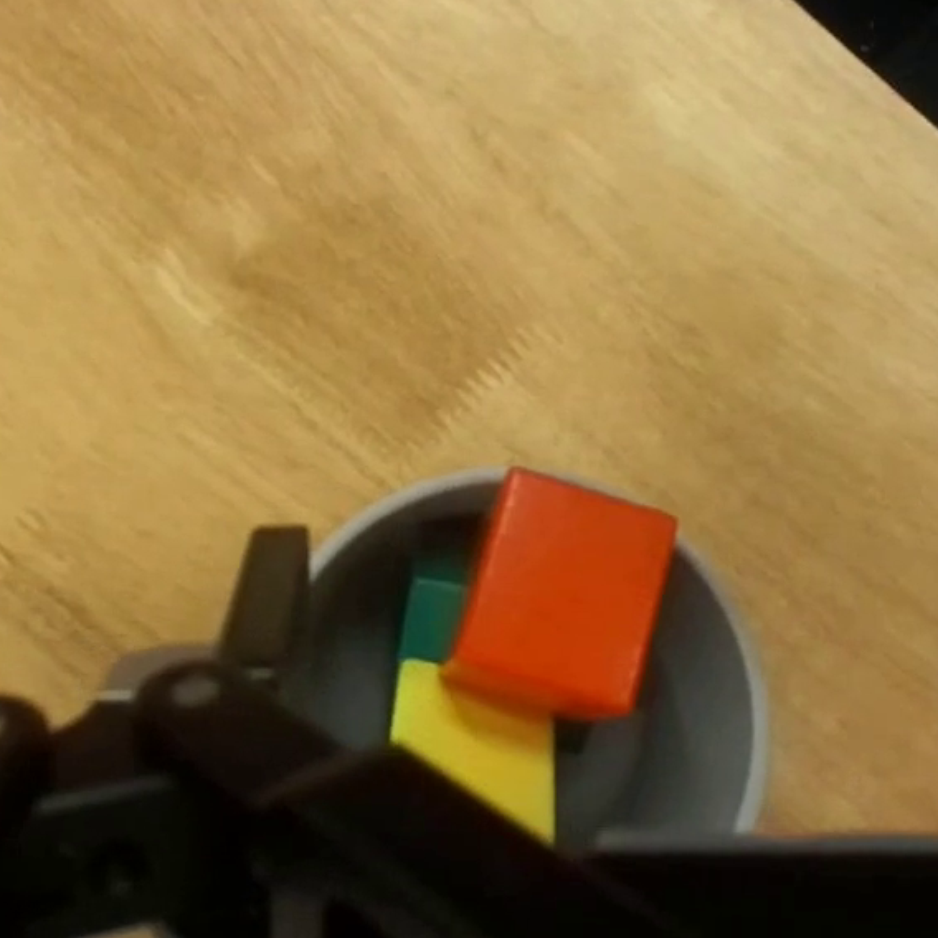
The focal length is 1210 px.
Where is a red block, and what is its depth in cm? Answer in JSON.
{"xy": [570, 596], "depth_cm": 19.8}
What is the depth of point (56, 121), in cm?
26.7
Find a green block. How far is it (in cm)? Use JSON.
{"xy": [433, 618], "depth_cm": 21.7}
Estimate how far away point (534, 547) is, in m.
0.200
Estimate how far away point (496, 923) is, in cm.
7.9
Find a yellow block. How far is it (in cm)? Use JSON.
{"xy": [479, 740], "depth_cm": 20.2}
